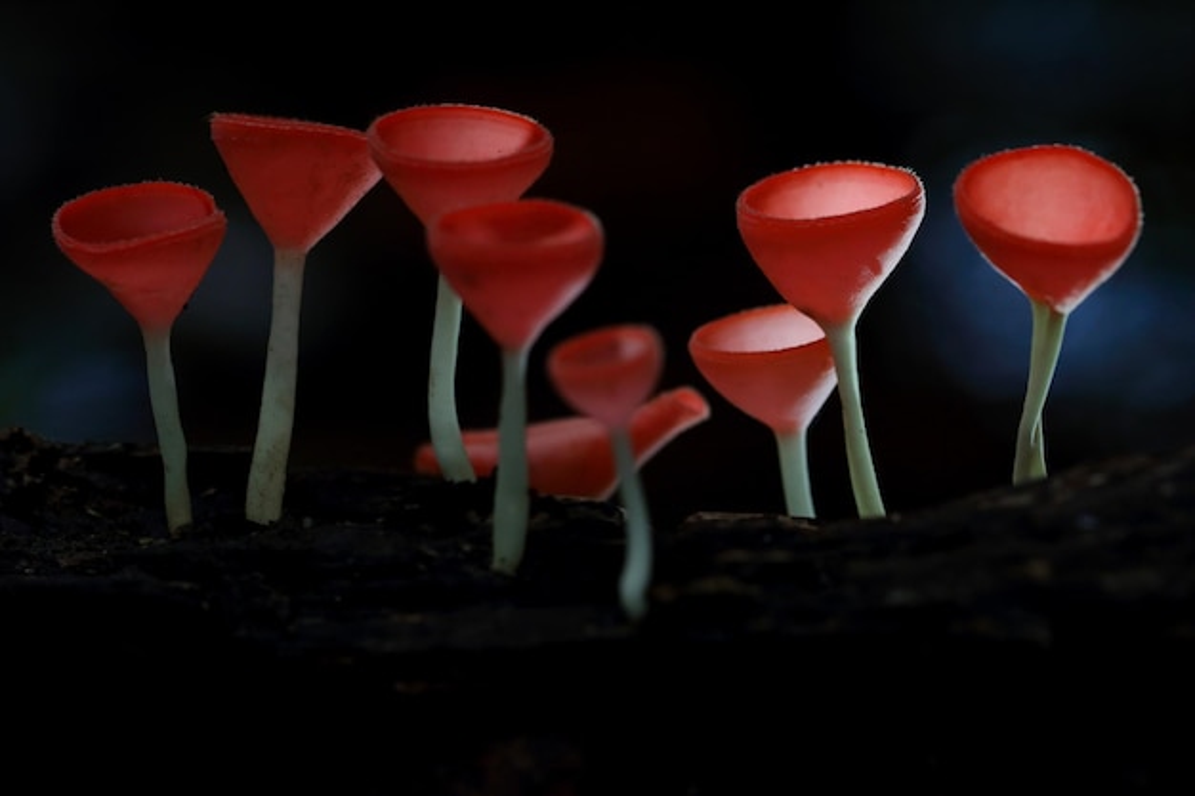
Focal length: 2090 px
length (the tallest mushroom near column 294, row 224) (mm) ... 53
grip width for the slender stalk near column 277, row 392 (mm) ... 4
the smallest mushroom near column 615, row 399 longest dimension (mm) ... 31
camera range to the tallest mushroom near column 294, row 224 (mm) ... 278
